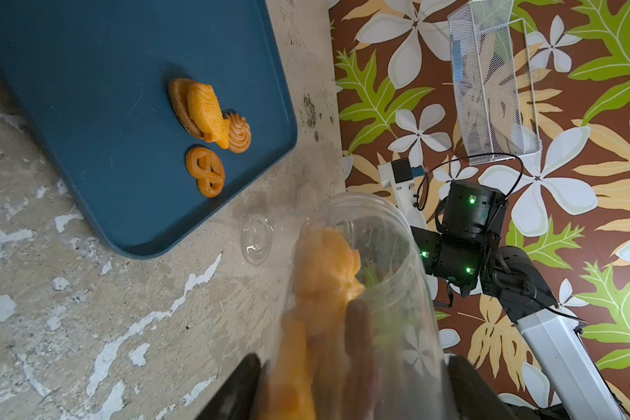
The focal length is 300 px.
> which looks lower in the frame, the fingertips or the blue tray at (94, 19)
The fingertips
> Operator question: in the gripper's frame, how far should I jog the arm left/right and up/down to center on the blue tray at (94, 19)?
Left 18.1 centimetres and up 10.2 centimetres
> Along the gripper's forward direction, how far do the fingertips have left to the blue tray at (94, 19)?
Approximately 17.7 centimetres
